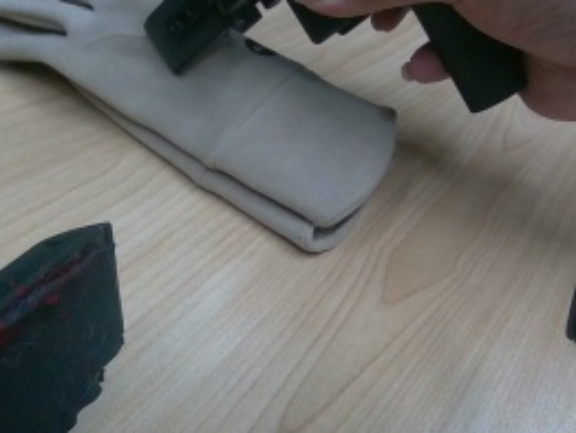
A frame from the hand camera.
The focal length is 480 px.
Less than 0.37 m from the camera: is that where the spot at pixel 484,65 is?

yes

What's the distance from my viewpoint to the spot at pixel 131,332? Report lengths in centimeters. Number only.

15.1

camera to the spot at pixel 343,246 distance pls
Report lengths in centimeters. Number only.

18.6

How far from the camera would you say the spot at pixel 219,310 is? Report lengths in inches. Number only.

6.3

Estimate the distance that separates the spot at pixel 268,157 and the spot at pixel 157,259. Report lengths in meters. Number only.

0.058

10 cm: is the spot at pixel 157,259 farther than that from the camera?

yes

